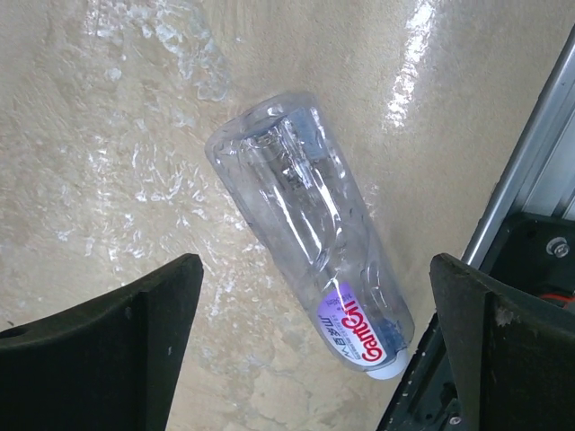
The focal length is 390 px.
Q1. The point at (x=537, y=343) further away than the point at (x=441, y=353)? Answer in JSON.
A1. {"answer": false}

Q2. What's the distance from my viewpoint to the point at (x=94, y=305)? Measure in cm. Answer in JSON.
A2. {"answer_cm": 9.9}

Q3. Along the viewing direction, how far away is the point at (x=486, y=322)? Measure in cm. Answer in JSON.
A3. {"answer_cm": 9.7}

Q4. Next, the distance between the point at (x=94, y=305) and the point at (x=539, y=204). Measure in cm. Answer in JSON.
A4. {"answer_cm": 24.1}

